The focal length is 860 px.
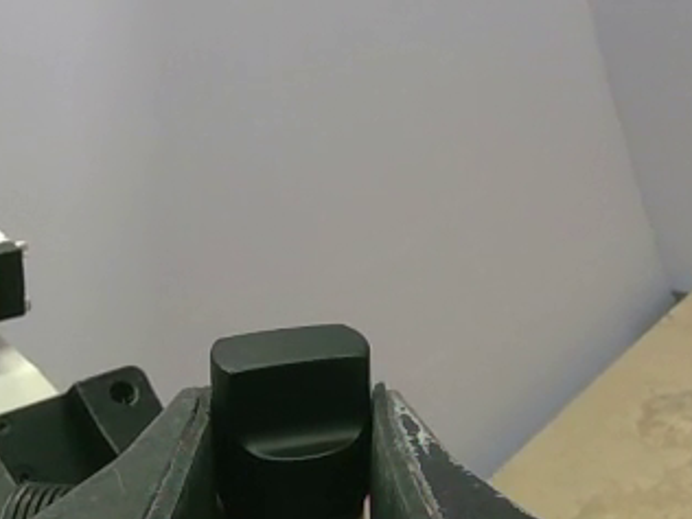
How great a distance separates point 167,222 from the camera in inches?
25.81

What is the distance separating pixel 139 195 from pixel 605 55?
515mm

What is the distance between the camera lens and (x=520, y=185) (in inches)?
33.66

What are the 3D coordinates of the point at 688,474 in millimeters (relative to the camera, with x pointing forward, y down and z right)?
(714, 178, 282)

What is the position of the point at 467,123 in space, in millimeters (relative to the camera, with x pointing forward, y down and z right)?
(813, -125, 111)

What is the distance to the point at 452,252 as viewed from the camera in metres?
0.814

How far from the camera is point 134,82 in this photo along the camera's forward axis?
0.634m

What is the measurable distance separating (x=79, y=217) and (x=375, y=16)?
0.309 meters

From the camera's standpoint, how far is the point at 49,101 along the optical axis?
1.970 feet

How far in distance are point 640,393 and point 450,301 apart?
0.677 ft

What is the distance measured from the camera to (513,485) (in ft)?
2.603

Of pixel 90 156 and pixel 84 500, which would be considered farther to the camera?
pixel 90 156

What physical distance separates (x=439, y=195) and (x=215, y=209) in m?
0.225

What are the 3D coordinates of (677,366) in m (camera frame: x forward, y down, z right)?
(0.848, 0.105, 0.321)

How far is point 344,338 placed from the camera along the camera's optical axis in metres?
0.135

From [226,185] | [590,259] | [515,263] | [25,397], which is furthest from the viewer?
[590,259]

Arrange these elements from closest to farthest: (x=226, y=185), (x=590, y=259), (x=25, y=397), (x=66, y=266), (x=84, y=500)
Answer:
(x=84, y=500) → (x=25, y=397) → (x=66, y=266) → (x=226, y=185) → (x=590, y=259)

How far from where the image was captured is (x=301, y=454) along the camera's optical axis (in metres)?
0.125

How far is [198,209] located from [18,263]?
0.418m

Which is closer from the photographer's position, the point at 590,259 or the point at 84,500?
the point at 84,500

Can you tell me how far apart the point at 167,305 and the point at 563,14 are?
1.622 feet

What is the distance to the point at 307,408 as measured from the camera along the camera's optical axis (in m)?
0.129
